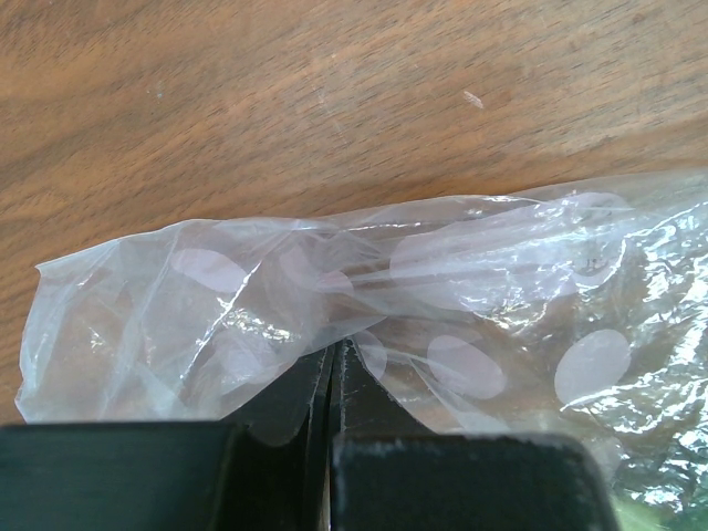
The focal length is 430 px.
1. How far off is the surface at (501, 86) from whoever took this picture? Use a full sentence.
The distance from the camera to the surface at (501, 86) is 110 millimetres.
2. From this vantage point, how far off is the surface at (489, 157)? Use a full sentence.
From the viewpoint of this photo, the surface at (489, 157) is 118 millimetres away.
3. How far is the surface at (352, 289) to the surface at (528, 331)? Use a full sentence.
In the real scene, the surface at (352, 289) and the surface at (528, 331) are separated by 55 millimetres, point to point.
4. Tell which is farther away: the surface at (159, 274) or the surface at (83, 49). Use a full sentence.
In this photo, of the surface at (159, 274) and the surface at (83, 49), the more distant one is the surface at (159, 274).
5. How far from the camera would you say the surface at (690, 389) is? Use a full sentence.
The photo places the surface at (690, 389) at a depth of 126 millimetres.
6. Is the surface at (352, 289) in excess of 200 millimetres from the lens?
no
7. How far back from the lens is the surface at (528, 331)? Use a full sentence.
The scene depth at the surface at (528, 331) is 131 millimetres.
